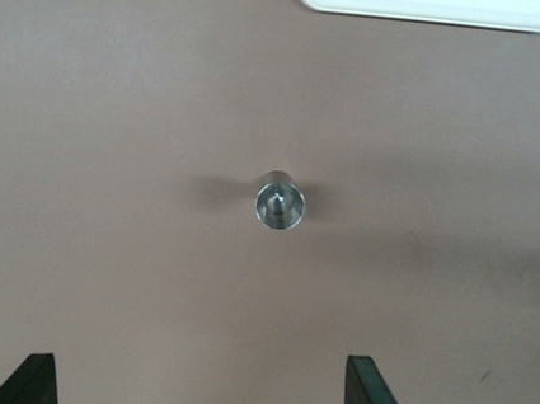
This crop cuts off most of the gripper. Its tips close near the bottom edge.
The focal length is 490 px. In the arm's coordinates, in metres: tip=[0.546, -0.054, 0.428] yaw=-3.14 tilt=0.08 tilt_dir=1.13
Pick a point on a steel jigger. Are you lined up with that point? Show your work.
Steel jigger: at (277, 202)
Going straight down, the gripper lands at: (236, 191)
Gap right in the picture ≈ 0.044 m
Gap up in the picture ≈ 0.004 m
Picture right, in the arm's axes = (cos(yaw), sin(yaw)) = (cos(-3.14), sin(-3.14)) = (-1.000, -0.002)
Picture up, in the arm's axes = (-sin(yaw), cos(yaw)) = (0.002, -1.000)
Move = gap right * picture right + gap up * picture up = 0.044 * (-1.000, -0.002) + 0.004 * (0.002, -1.000) = (-0.044, -0.004) m
Target = tip + move = (0.546, -0.054) + (-0.044, -0.004) = (0.502, -0.058) m
Distance to move = sqrt((-0.044)^2 + (-0.004)^2) = 0.044 m
Lined up (within 0.02 m)? 0.044 >= 0.02, so no
